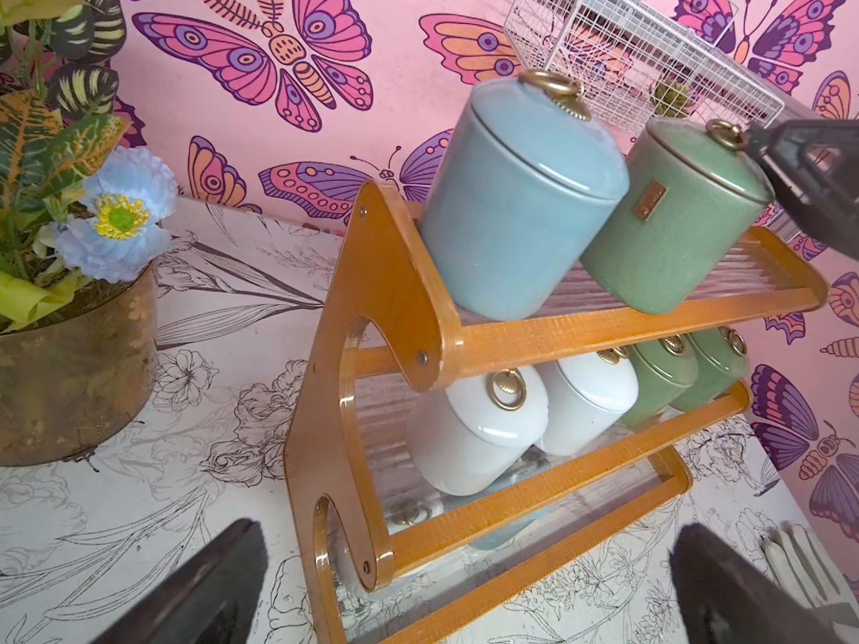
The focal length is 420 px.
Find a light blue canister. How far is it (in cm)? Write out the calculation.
Pixel: (531, 184)
Edges: (448, 144), (587, 244)
Apparent span = √((587 − 448)² + (244 − 144)²) = 171 px
True span ≈ 6.8 cm
Distance = focal length × true span ÷ apparent span = 420 × 6.8 ÷ 171 = 16.7 cm
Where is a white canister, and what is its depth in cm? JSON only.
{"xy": [476, 422], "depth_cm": 23.7}
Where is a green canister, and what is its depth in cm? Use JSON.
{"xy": [698, 194], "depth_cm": 21.3}
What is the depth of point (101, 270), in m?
0.21
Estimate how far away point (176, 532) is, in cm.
33.7
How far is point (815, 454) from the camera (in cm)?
73.0
